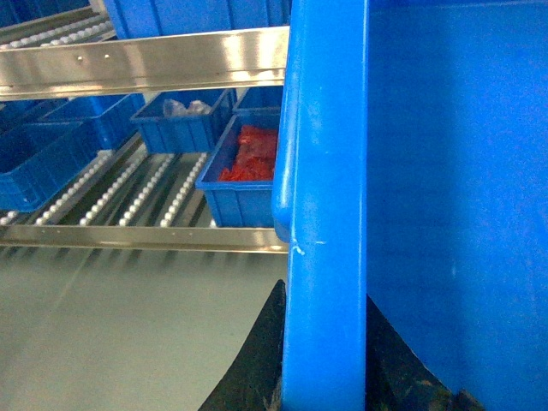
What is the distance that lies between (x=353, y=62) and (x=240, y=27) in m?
0.633

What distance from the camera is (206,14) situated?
24.19 inches

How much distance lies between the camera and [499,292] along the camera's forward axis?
8.26 inches

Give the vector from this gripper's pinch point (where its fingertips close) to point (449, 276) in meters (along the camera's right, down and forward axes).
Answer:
(0.094, 0.016, 0.114)

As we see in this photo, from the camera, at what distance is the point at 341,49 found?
79 millimetres

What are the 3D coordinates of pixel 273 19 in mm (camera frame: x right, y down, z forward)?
(-16, -344, 610)

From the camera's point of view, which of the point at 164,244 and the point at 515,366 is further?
the point at 164,244

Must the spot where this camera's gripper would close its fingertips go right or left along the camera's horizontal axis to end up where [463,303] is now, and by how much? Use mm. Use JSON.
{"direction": "right", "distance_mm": 100}

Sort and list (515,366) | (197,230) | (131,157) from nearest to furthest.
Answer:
(515,366) < (197,230) < (131,157)

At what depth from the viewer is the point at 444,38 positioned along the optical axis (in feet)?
0.831

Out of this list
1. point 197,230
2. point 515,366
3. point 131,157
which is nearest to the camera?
point 515,366

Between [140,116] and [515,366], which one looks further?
[140,116]

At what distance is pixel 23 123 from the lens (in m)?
1.503

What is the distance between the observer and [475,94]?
24.1 cm

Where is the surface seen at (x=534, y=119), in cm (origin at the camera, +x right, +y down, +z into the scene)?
(17.2, -6.5, 23.6)

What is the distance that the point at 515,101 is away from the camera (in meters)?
0.239

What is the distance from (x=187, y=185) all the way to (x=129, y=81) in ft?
1.982

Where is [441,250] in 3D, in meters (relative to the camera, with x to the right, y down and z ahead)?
(0.100, 0.023, 0.219)

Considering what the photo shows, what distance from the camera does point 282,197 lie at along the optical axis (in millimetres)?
77

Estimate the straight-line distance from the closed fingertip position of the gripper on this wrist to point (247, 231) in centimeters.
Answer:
95.8

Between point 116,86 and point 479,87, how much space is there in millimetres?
713

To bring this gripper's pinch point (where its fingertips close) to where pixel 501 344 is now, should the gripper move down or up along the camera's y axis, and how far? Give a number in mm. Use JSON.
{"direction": "down", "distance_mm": 53}

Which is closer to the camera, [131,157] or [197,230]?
[197,230]

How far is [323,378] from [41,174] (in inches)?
59.69

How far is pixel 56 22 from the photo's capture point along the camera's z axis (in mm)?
1143

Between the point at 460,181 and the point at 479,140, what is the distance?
33mm

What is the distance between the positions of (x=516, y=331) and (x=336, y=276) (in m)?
0.194
